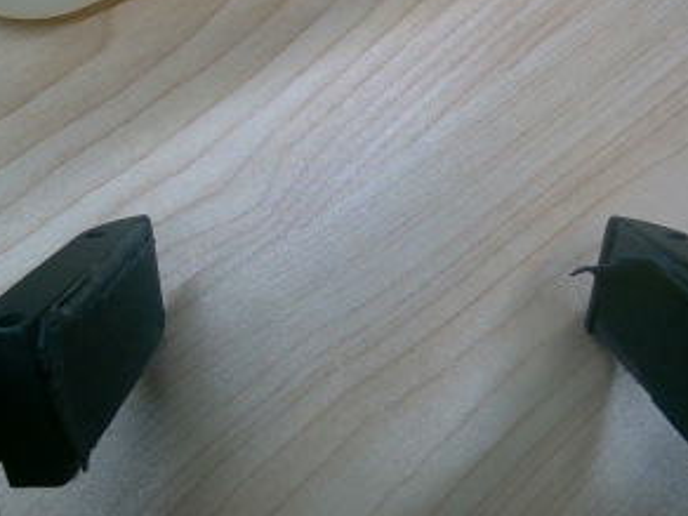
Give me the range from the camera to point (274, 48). 0.128 metres.
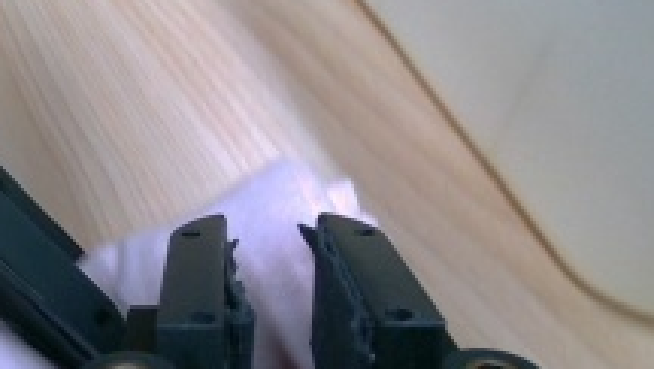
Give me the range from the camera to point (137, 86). 0.181 metres.
